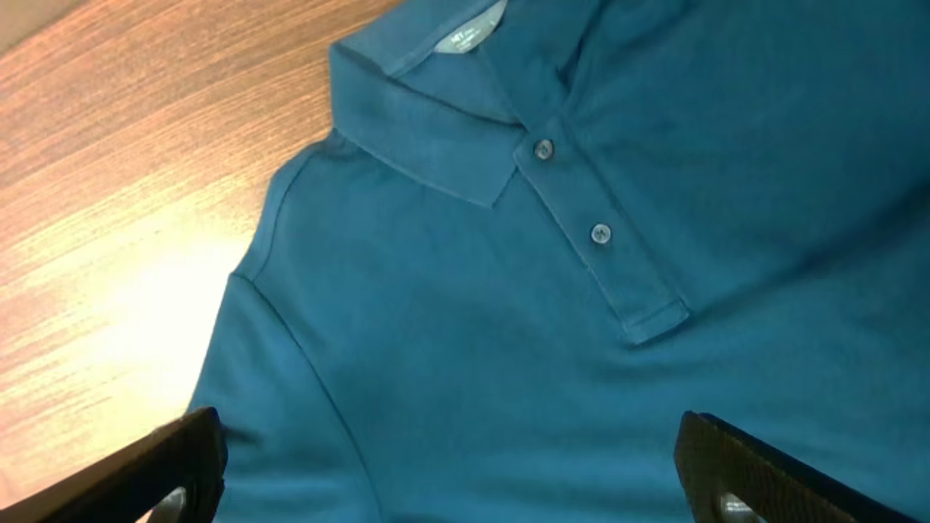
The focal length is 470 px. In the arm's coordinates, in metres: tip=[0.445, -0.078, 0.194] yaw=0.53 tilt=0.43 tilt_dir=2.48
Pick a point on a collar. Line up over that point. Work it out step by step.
Collar: at (422, 138)
Spot straight below the gripper: (516, 306)
Error right in the image ~ -0.061 m
Error up in the image ~ 0.105 m
Image right, in the arm's axes = (cos(yaw), sin(yaw)) = (cos(0.53), sin(0.53)) = (0.863, 0.506)
Image up, in the arm's axes = (-sin(yaw), cos(yaw)) = (-0.506, 0.863)
Move = error right * image right + error up * image up = -0.061 * (0.863, 0.506) + 0.105 * (-0.506, 0.863) = (-0.106, 0.060) m
Goal = tip + move = (0.445, -0.078) + (-0.106, 0.060) = (0.339, -0.018) m
Length of the move = sqrt((-0.106)**2 + 0.060**2) = 0.122 m
Lined up before the move (within 0.02 m)? 0.122 >= 0.02, so no
